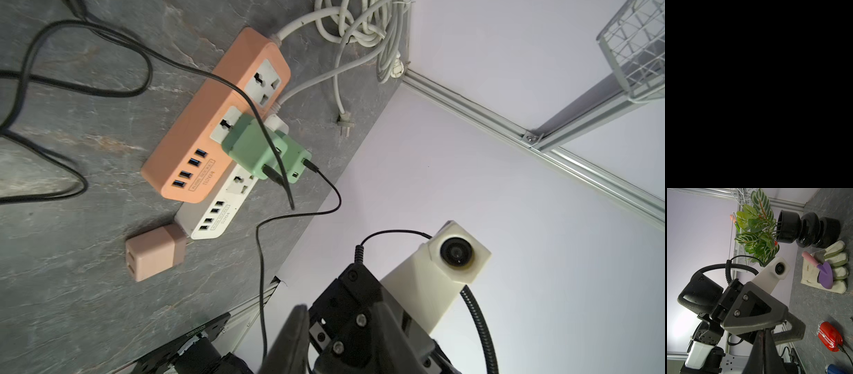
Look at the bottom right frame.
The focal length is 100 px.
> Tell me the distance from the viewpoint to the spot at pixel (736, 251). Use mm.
645 millimetres
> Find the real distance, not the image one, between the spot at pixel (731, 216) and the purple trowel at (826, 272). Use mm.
599 millimetres
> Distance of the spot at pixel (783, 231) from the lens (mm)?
312 millimetres
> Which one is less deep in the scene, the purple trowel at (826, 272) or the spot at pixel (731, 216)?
the purple trowel at (826, 272)
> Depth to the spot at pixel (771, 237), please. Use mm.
287 millimetres
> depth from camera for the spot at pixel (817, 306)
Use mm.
385 millimetres
